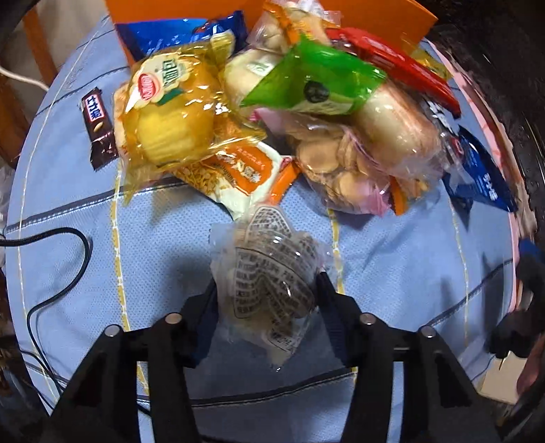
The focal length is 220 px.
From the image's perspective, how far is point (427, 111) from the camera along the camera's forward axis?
0.100 m

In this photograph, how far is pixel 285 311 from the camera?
0.335 ft

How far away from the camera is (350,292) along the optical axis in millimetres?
141

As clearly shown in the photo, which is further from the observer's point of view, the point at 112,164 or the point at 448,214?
the point at 448,214

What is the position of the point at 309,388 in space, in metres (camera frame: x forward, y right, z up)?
(0.121, 0.028, -0.122)

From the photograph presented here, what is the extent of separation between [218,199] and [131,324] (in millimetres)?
109

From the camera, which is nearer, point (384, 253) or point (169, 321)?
point (169, 321)

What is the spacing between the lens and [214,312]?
0.093 metres

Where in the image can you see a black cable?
(86, 251)

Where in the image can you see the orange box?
(377, 11)

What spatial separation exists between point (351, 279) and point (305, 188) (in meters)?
0.073

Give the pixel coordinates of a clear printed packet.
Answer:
(268, 270)

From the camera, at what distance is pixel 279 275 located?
0.101 metres

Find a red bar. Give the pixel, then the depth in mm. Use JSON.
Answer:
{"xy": [394, 64], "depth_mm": 82}

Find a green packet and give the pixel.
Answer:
(317, 81)

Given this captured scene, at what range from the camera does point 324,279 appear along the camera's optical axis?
0.105m

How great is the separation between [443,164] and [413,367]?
0.117m

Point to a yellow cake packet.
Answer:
[167,112]

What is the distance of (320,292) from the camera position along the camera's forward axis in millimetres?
104

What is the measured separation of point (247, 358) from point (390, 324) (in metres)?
0.113

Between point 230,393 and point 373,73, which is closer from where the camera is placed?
point 373,73

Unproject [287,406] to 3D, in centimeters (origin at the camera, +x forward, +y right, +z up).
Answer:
(11.5, 1.1, -13.7)

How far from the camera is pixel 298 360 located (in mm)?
126
